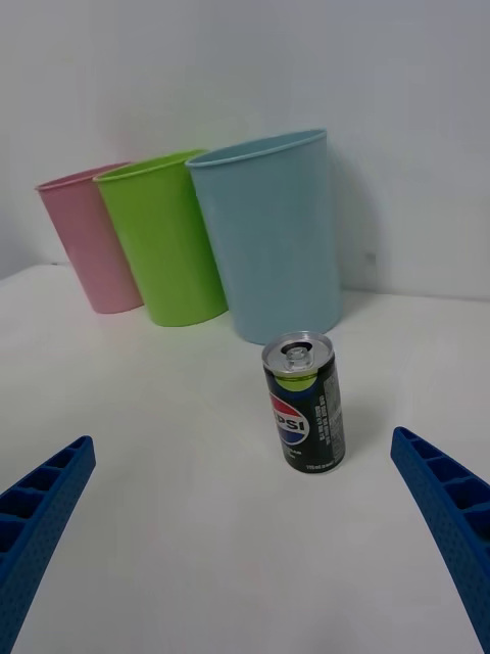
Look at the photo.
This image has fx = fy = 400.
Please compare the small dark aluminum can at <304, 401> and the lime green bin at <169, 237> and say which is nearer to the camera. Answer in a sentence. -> It looks like the small dark aluminum can is nearer.
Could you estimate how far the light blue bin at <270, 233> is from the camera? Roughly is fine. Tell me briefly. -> Somewhere near 42 cm.
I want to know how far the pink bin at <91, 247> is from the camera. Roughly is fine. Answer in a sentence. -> It's about 63 cm away.
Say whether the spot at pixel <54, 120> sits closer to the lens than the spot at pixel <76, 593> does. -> no
